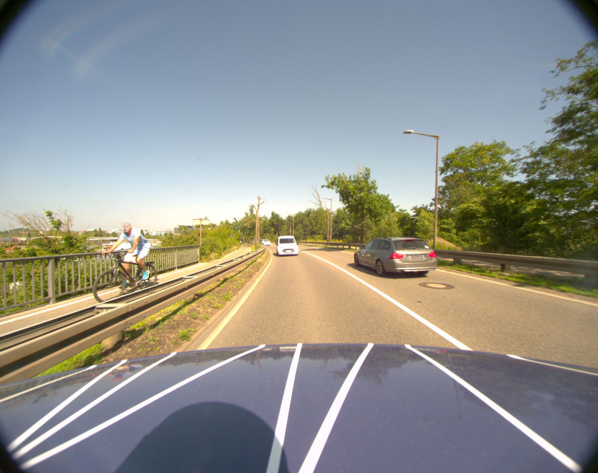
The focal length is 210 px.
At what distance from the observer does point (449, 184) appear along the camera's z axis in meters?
25.4

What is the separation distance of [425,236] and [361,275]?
17.3m

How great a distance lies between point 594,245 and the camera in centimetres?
791

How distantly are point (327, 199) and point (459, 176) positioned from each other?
2017 cm

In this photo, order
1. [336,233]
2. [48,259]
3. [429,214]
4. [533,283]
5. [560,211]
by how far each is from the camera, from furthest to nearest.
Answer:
[336,233] → [429,214] → [48,259] → [560,211] → [533,283]

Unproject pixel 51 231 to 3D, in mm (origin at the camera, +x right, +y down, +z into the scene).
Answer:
(-12478, -364, 10532)

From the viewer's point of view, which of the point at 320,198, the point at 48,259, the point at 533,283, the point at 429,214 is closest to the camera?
the point at 533,283

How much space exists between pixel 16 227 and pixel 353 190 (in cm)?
2087

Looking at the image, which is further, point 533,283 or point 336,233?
point 336,233

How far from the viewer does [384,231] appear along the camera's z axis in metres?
27.2

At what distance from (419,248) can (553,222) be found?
777 cm

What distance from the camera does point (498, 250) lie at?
36.4ft

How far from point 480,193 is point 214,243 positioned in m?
29.8

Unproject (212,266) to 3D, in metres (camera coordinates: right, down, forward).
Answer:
(-4.68, 1.49, 11.25)

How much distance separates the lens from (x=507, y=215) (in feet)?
34.5

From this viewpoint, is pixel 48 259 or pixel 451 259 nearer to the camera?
pixel 451 259

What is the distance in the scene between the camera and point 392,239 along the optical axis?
1014 inches

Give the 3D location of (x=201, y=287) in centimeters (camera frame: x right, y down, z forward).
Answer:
(-226, 111, 480)

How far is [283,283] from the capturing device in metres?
7.81

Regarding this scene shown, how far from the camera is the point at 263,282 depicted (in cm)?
811

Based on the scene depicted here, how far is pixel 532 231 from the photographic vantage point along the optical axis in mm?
9501

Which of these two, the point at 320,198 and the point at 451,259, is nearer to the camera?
the point at 451,259

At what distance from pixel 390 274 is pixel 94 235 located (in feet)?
46.5
